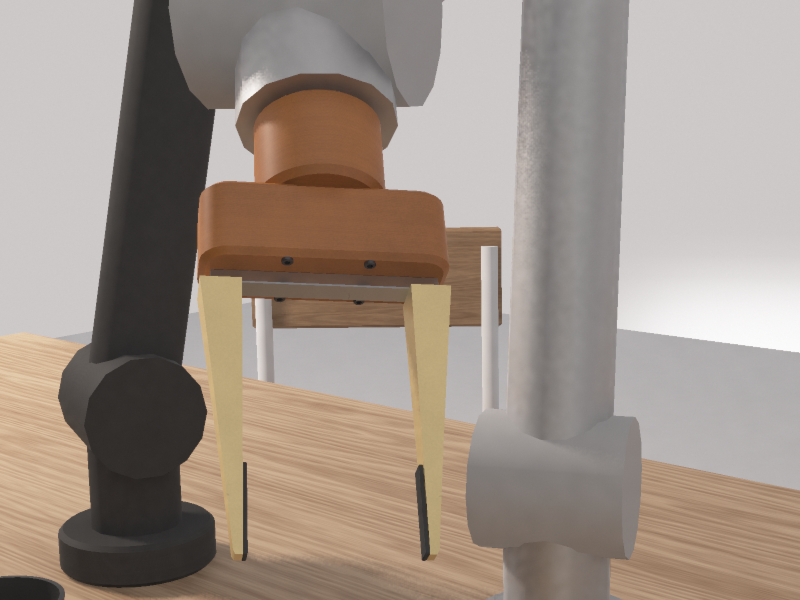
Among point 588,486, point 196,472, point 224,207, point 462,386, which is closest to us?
point 224,207

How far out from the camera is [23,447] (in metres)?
1.517

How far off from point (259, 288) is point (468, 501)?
373 millimetres

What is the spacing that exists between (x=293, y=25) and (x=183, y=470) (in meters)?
0.898

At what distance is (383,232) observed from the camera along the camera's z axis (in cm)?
55.7

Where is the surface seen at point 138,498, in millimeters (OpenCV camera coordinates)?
(-214, 163, 1106)

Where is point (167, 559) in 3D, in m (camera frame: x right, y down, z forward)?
(-0.189, 0.211, 1.095)

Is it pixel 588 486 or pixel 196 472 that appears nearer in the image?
pixel 588 486

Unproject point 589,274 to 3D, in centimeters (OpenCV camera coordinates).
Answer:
(12.4, -1.7, 88.4)

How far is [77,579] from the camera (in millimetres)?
1103

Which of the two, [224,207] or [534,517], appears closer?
[224,207]

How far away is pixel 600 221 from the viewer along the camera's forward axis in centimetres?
88.8

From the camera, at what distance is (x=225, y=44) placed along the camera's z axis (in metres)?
0.610

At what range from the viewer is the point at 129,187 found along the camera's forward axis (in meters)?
1.081

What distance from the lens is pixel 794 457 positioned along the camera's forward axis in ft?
12.648

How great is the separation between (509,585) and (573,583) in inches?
1.83

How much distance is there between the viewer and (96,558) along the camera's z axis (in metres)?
1.089

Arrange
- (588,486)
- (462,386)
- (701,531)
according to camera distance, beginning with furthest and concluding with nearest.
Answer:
(462,386)
(701,531)
(588,486)

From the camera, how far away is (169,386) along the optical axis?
1.087m

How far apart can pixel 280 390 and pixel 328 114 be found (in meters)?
1.217

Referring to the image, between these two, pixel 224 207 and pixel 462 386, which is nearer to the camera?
pixel 224 207

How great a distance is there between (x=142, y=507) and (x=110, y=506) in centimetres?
2.6

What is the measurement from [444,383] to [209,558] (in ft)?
2.124
